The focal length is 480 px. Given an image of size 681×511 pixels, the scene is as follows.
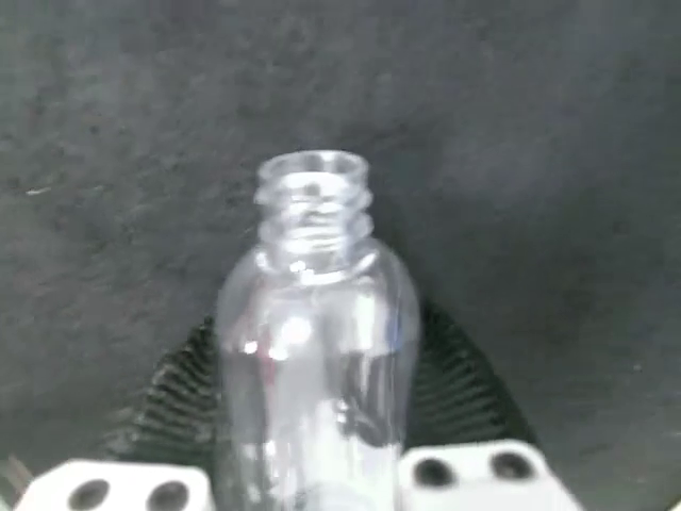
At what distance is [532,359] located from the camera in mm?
134

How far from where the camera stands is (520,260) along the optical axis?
0.121m

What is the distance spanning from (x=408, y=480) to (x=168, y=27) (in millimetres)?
96

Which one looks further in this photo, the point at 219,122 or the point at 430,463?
the point at 219,122

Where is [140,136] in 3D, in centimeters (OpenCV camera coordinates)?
(-4.4, -2.6, 10.9)

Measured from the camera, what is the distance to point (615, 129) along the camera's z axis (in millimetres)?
106

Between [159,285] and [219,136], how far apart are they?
0.145 ft

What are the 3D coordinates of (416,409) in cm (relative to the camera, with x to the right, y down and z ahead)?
(1.6, 3.1, 9.5)

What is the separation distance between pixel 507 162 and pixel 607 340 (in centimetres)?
5.9

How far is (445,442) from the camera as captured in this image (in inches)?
3.37

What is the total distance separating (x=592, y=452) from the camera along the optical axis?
0.148 m

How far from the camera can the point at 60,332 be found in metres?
0.136

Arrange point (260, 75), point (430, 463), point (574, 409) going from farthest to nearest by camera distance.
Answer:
point (574, 409), point (260, 75), point (430, 463)

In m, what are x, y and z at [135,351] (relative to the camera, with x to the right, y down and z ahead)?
(-0.056, 0.029, 0.138)

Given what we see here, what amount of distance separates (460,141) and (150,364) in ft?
0.340

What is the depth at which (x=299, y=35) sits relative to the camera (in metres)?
0.099

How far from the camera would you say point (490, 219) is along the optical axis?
116mm

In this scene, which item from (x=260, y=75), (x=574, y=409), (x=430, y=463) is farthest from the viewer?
(x=574, y=409)

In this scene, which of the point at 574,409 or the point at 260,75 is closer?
the point at 260,75

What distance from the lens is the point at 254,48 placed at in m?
0.101

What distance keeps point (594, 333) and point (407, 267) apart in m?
0.054

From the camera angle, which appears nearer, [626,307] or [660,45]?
[660,45]

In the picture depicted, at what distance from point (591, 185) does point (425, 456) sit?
73mm
